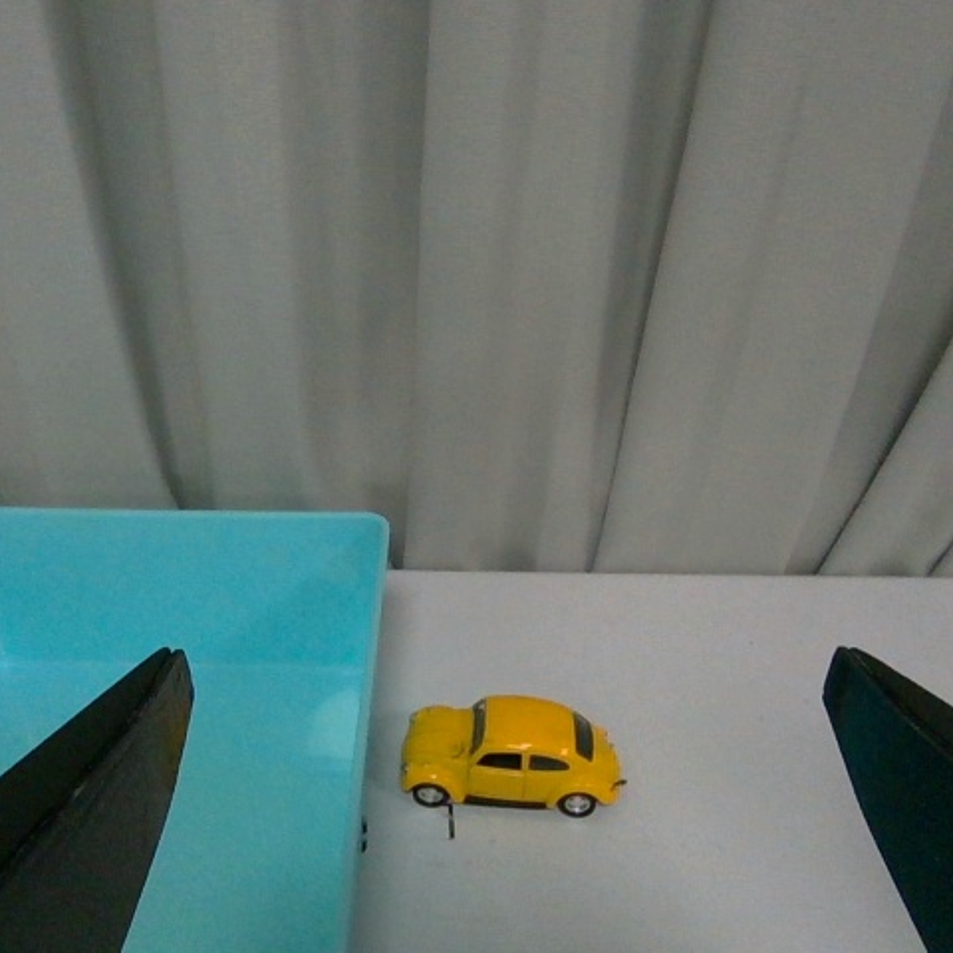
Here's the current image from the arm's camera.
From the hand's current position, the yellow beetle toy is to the right.
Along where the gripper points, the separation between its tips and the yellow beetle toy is 17.7 cm.
